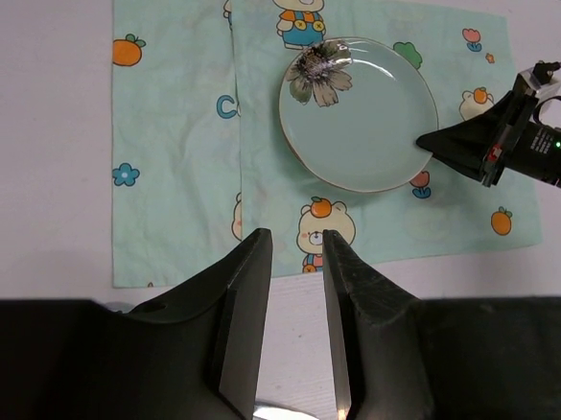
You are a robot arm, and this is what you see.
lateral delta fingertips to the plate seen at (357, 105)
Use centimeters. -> 6.5 to the right
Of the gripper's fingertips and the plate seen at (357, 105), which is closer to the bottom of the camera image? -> the gripper's fingertips
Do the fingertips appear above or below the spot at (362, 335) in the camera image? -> above
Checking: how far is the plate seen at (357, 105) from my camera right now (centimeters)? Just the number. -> 46.0
